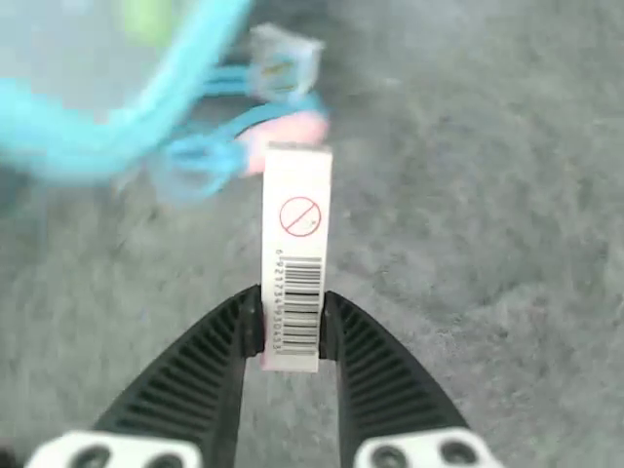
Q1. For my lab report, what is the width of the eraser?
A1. 1.8 centimeters.

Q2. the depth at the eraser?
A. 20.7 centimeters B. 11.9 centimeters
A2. B

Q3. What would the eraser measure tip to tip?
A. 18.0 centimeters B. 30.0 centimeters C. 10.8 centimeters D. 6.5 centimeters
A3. D

